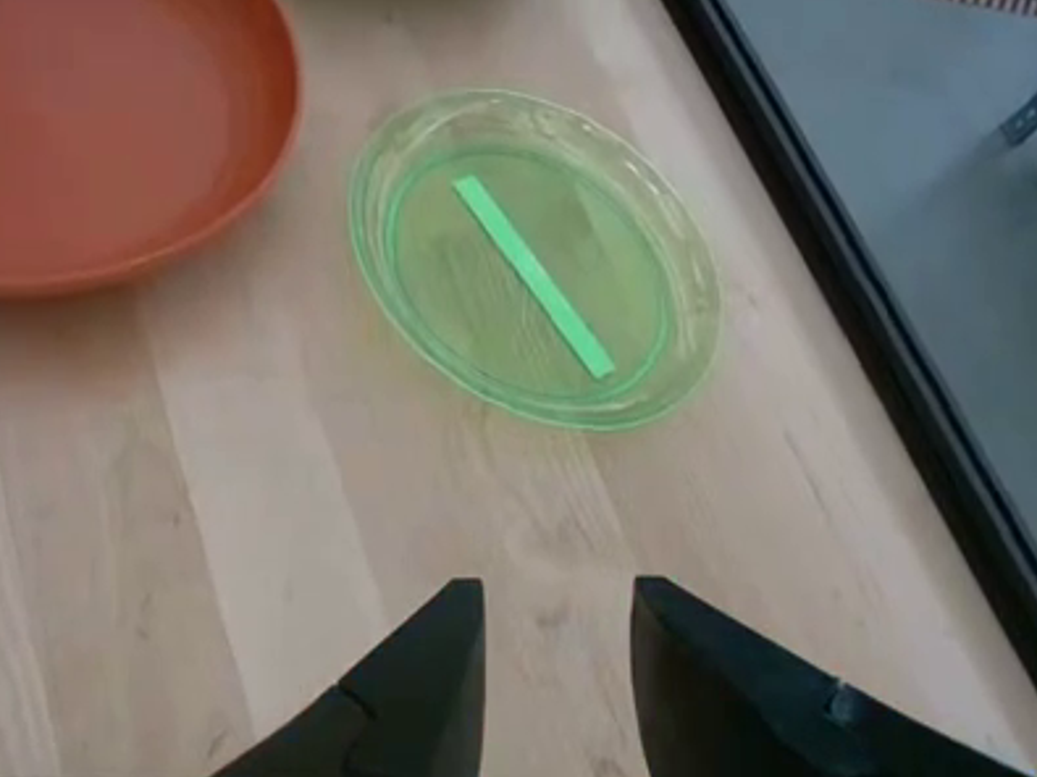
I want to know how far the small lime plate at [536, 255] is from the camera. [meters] Roughly 0.341 m
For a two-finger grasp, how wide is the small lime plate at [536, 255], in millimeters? Roughly 162 mm
